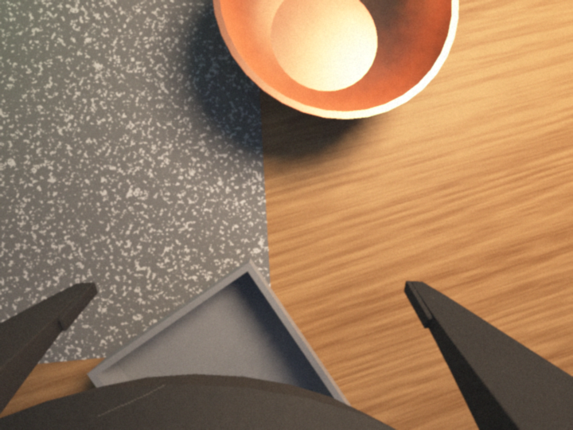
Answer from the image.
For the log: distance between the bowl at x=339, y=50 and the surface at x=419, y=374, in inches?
7.3 inches
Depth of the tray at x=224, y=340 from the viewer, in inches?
6.2 inches
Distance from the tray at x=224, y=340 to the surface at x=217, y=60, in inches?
5.9 inches
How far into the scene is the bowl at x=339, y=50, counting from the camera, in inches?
6.6 inches
